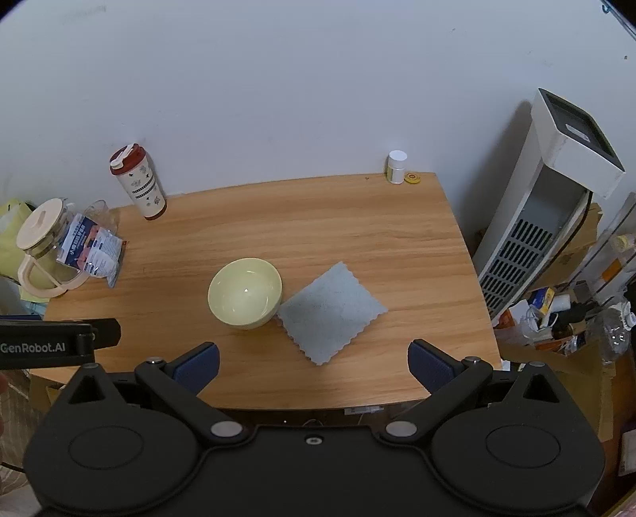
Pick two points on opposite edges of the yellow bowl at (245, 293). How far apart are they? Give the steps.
Physical span ≈ 11.4 cm
Edges: (230, 326), (260, 259)
Span in pixels = √((260 − 230)² + (326 − 259)²) = 73 px
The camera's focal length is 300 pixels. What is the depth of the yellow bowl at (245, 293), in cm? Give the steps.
Depth = focal length × physical span ÷ span in pixels = 300 × 11.4 ÷ 73 = 46.8 cm
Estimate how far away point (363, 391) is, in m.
0.396
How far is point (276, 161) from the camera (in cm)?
61.1
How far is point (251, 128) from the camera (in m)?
0.533
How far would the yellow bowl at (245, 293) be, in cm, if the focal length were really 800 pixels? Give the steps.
Depth = focal length × physical span ÷ span in pixels = 800 × 11.4 ÷ 73 = 124.9 cm
